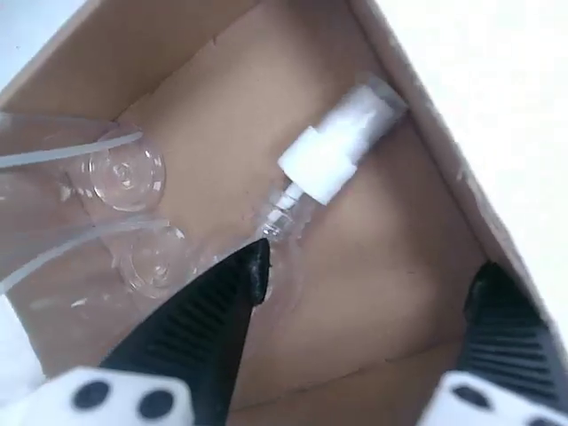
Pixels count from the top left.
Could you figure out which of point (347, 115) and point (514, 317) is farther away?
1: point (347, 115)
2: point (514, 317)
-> 1
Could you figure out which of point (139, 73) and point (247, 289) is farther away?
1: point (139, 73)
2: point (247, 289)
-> 1
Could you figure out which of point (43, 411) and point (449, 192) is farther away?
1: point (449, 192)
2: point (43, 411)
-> 1
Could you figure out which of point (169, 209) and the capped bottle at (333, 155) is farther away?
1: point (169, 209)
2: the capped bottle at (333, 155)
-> 1
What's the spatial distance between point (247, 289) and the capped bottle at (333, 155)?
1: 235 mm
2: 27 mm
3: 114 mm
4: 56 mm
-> 4
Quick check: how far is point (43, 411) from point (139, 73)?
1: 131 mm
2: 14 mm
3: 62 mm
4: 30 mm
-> 1
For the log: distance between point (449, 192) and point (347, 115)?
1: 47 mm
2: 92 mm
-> 1
